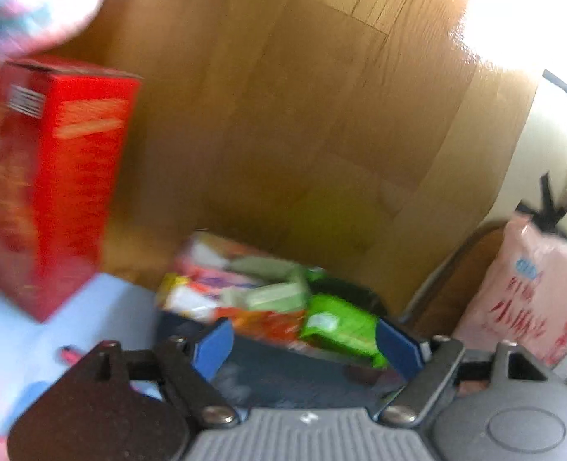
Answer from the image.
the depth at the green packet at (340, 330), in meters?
Roughly 0.25 m.
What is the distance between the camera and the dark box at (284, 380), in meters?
I'd say 0.20 m.
